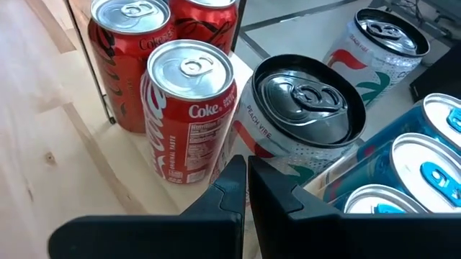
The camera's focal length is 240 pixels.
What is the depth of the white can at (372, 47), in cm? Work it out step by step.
Actual span ~ 5.3 cm
Edge pixels: (348, 22), (401, 78)
Apparent span = sqrt((401 - 348)**2 + (78 - 22)**2) = 77 px
Distance from the camera = focal length * actual span / apparent span = 240 * 5.3 / 77 = 16.5 cm
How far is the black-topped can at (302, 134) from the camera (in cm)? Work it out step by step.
Actual span ~ 5.5 cm
Edge pixels: (236, 110), (346, 151)
Apparent span = sqrt((346 - 236)**2 + (151 - 110)**2) = 117 px
Distance from the camera = focal length * actual span / apparent span = 240 * 5.5 / 117 = 11.3 cm
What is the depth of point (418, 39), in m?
0.164
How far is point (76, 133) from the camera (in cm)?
28.6
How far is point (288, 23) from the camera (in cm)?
218.7
